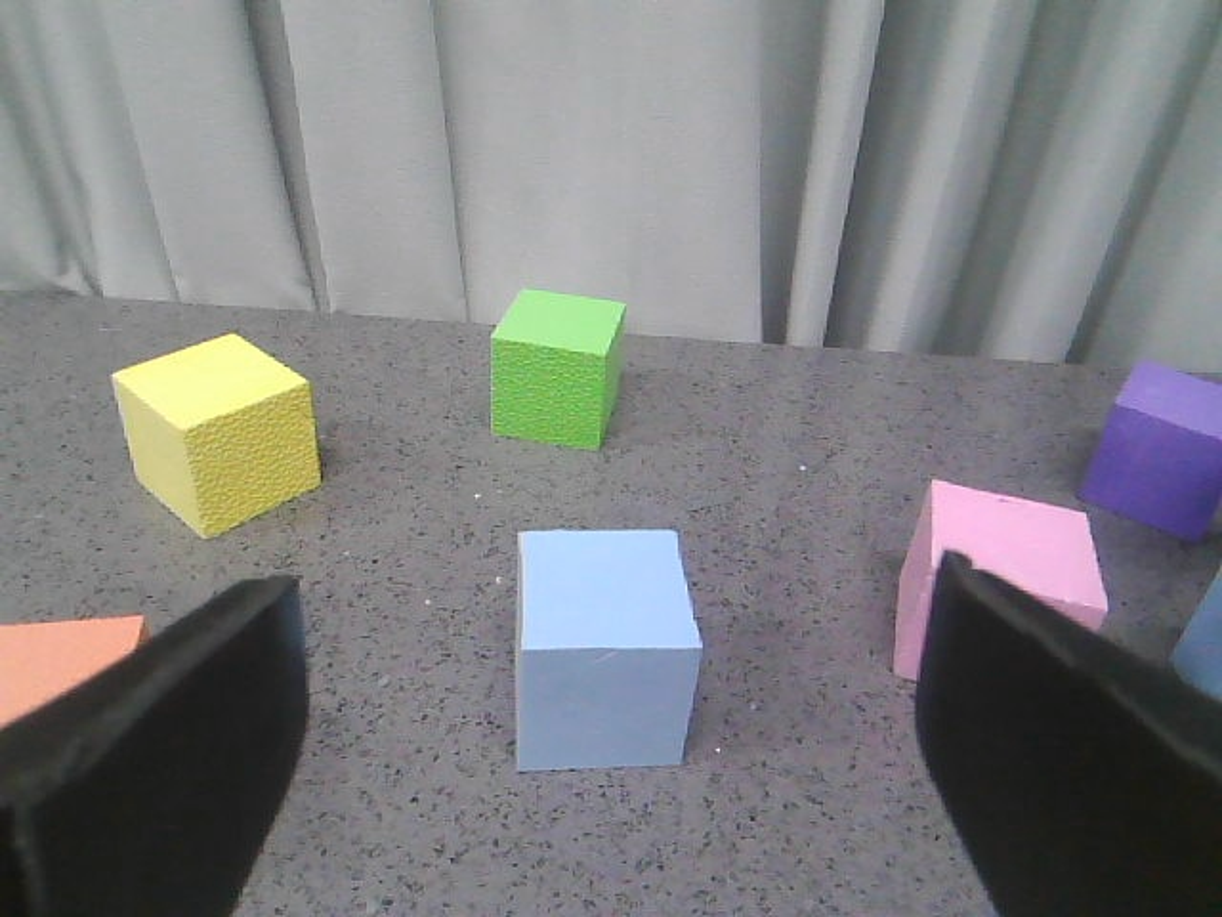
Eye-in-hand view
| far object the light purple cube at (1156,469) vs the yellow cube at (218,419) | The light purple cube. |
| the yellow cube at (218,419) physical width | 3 inches. |
